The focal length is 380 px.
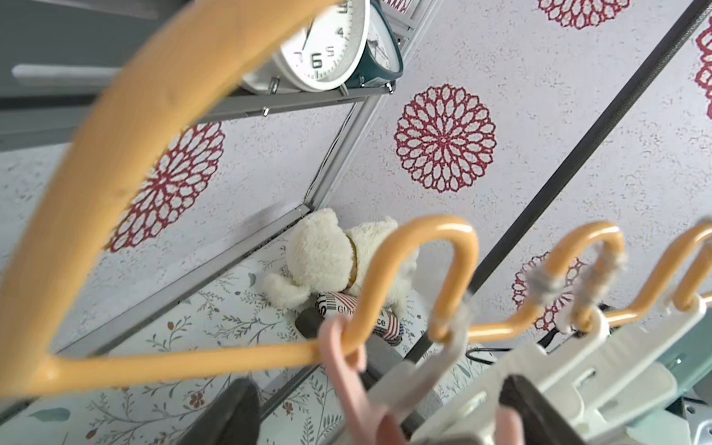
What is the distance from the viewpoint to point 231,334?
1.741 feet

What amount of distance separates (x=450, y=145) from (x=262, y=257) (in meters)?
0.423

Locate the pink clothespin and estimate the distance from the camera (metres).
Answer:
[367,408], 0.094 metres

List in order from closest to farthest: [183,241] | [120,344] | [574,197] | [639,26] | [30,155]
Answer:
[30,155] < [120,344] < [183,241] < [639,26] < [574,197]

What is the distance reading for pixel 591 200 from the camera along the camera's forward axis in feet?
2.344

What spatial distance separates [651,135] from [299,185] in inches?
26.42

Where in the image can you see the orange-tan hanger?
[119,138]

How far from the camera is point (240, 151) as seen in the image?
520mm

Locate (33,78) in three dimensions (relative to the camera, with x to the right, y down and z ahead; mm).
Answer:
(-134, -57, 166)

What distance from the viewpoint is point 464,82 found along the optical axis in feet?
2.382

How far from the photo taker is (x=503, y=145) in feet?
2.399

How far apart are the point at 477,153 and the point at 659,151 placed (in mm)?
329

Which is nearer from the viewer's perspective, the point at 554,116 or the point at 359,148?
the point at 554,116

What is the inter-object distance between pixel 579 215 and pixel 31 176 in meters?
0.813

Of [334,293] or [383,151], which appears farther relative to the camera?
[383,151]

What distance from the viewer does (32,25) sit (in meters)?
0.165

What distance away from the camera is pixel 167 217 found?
0.471 meters

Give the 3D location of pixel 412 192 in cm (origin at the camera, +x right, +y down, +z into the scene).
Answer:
(12.6, -6.4, 83.9)

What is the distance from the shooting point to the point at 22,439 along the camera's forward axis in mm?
367
